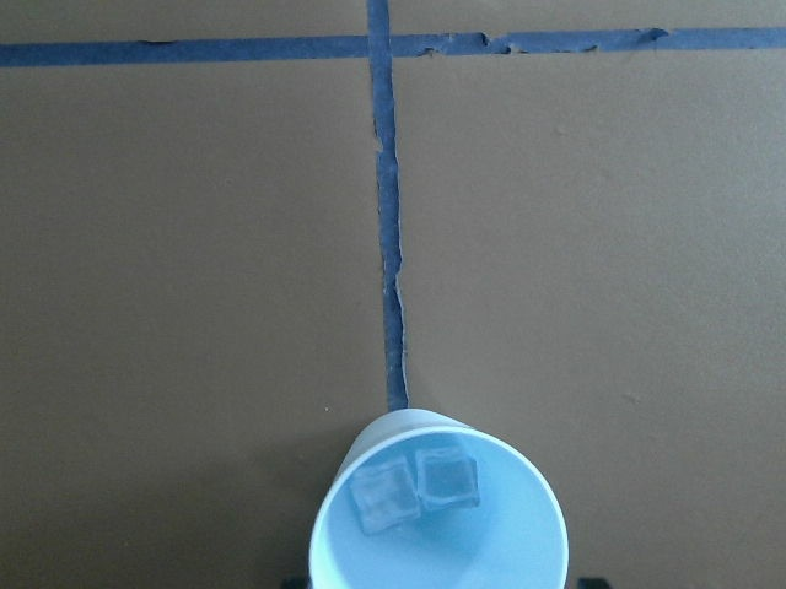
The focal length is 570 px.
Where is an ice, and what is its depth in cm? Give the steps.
Location: (383, 487)
Edge pixels: (375, 465), (394, 526)
Apparent size = sqrt((394 - 375)**2 + (526 - 465)**2) = 64 px
Physical size ~ 2.6 cm
Distance from the camera = focal length * physical size / apparent size = 570 * 2.6 / 64 = 23.2 cm
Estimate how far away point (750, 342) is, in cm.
26.1
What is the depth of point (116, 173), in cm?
24.1
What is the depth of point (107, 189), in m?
0.241
